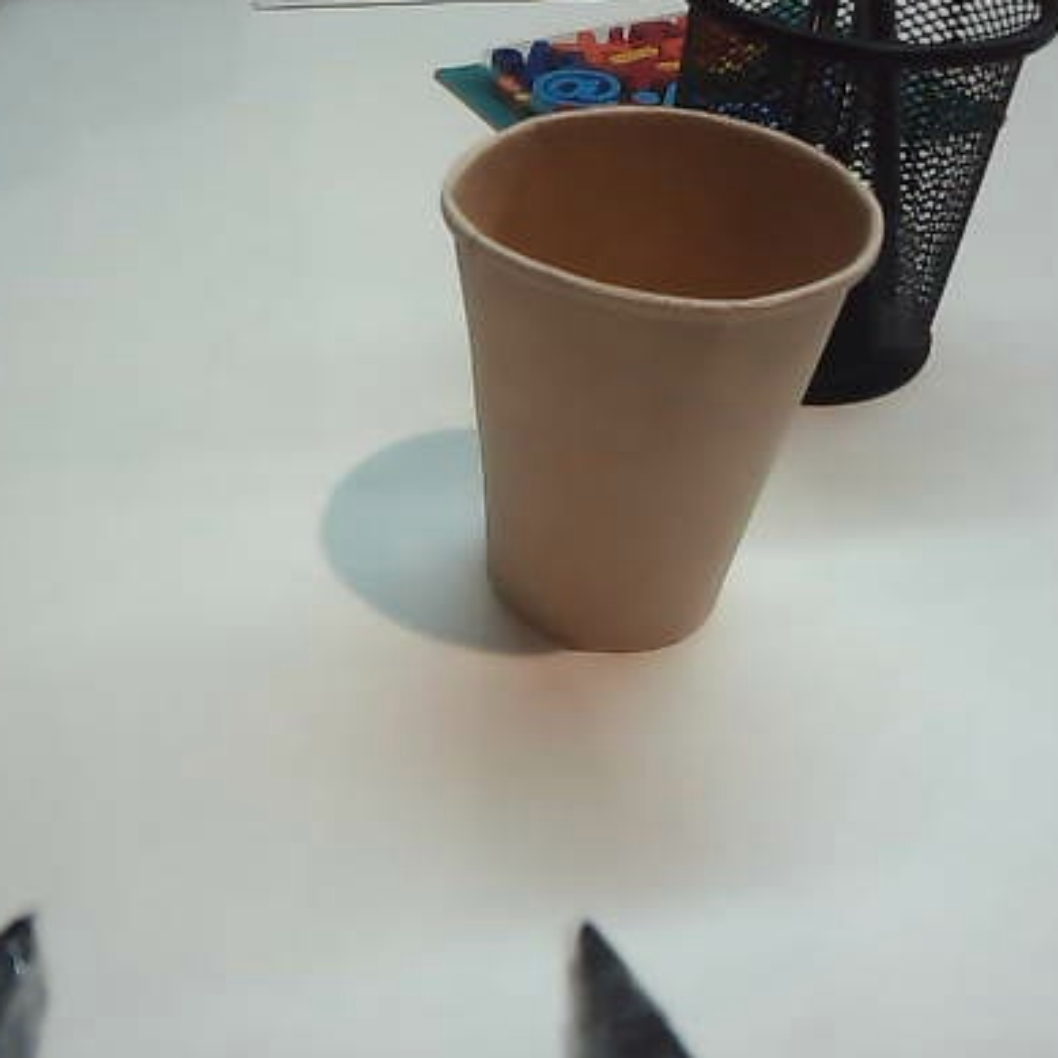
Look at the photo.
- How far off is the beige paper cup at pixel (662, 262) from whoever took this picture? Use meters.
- 0.262 m
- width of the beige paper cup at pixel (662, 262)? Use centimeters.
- 6.4 cm
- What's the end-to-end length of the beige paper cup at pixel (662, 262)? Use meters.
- 0.105 m
